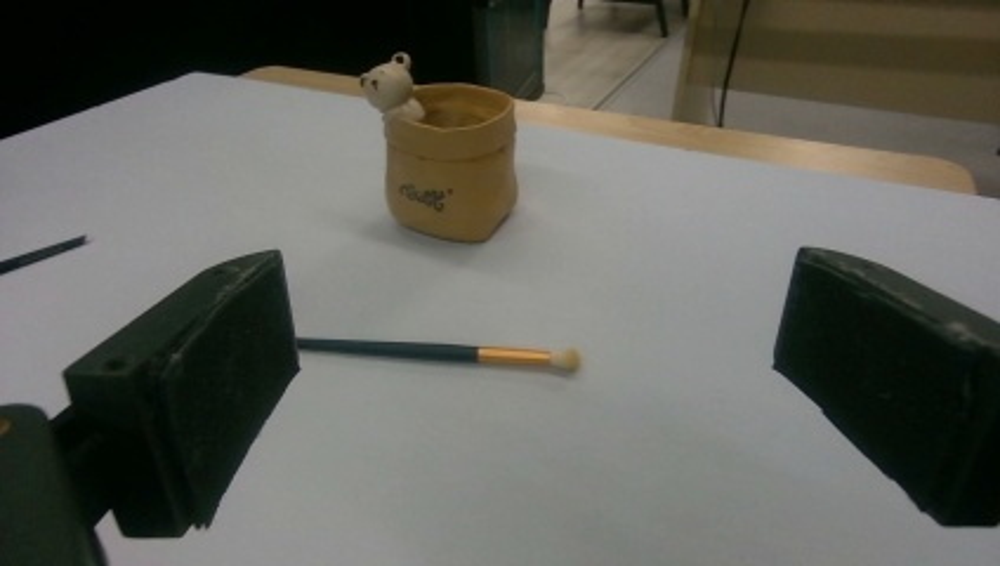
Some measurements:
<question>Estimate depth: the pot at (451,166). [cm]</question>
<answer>~28.8 centimeters</answer>
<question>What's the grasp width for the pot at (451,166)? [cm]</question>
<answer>~7.5 centimeters</answer>
